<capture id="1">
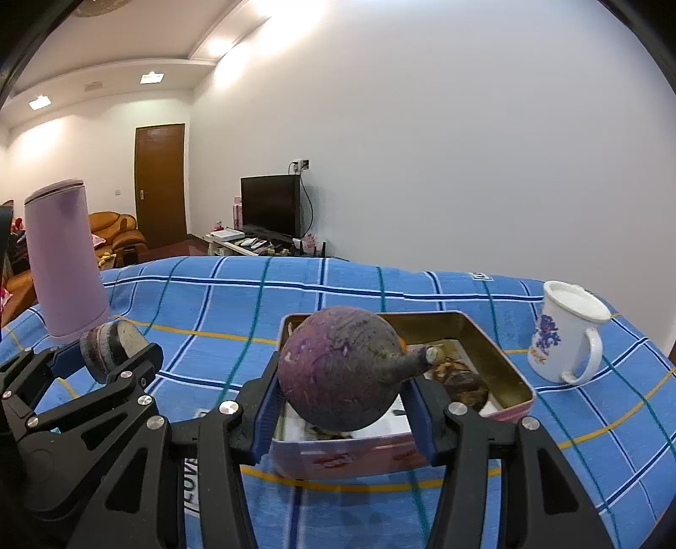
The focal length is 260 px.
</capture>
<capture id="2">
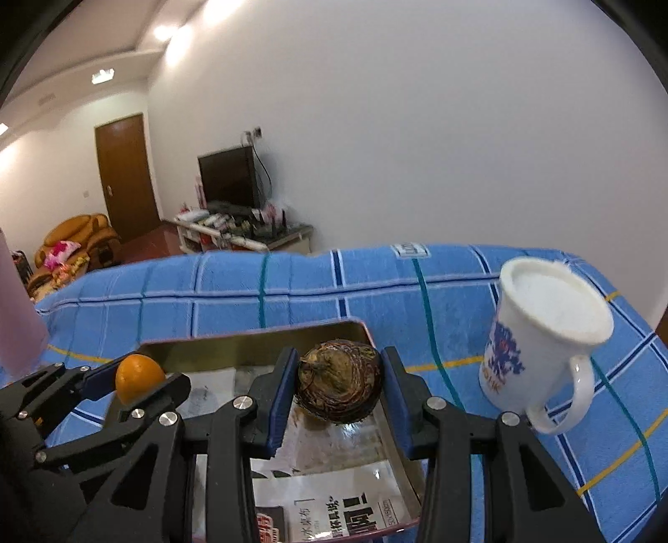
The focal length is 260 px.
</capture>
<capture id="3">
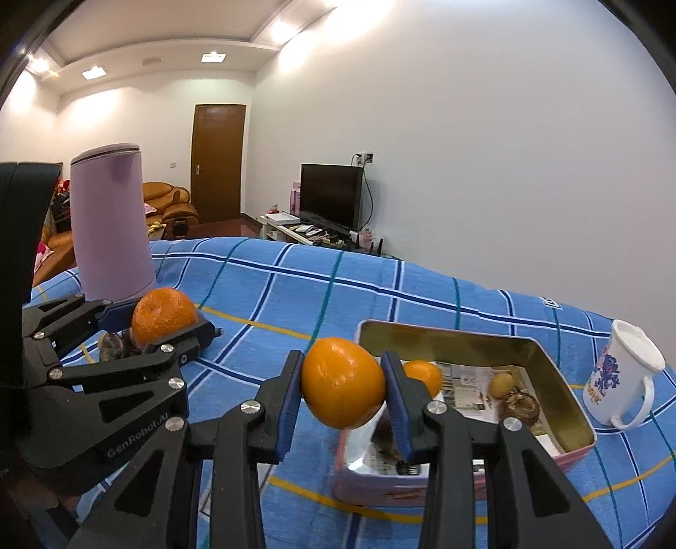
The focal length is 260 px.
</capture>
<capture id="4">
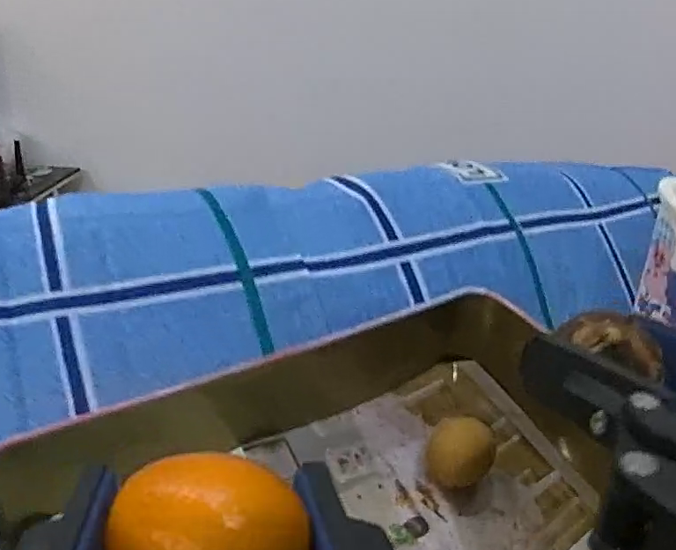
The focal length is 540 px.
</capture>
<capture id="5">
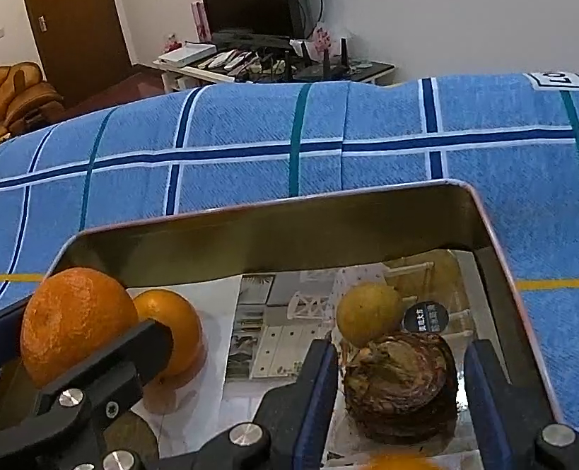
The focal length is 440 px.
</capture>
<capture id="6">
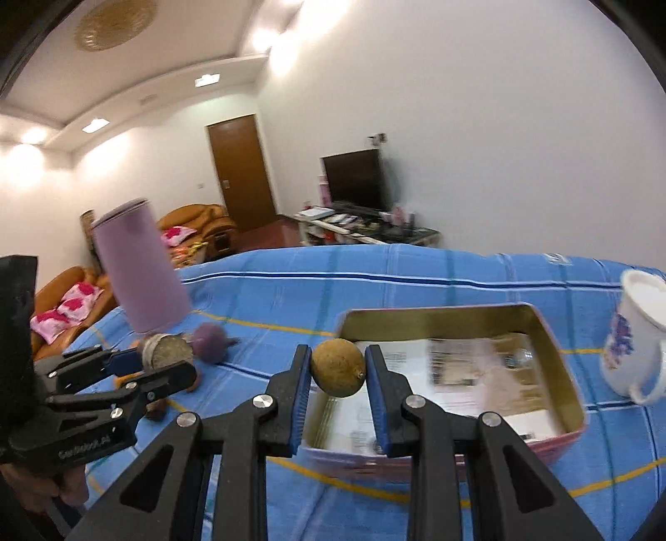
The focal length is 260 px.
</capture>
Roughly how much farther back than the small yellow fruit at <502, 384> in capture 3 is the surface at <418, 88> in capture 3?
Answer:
96.7 cm
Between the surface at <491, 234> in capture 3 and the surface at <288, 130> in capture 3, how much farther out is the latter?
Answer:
138.8 cm
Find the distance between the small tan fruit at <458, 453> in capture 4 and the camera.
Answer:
18.1 cm
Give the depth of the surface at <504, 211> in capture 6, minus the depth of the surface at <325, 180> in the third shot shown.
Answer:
-85.1 cm
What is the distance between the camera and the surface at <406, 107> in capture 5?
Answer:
22.3 cm
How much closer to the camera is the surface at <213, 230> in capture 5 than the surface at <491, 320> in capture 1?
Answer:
10.0 cm
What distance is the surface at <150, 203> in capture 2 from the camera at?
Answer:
327.2 cm
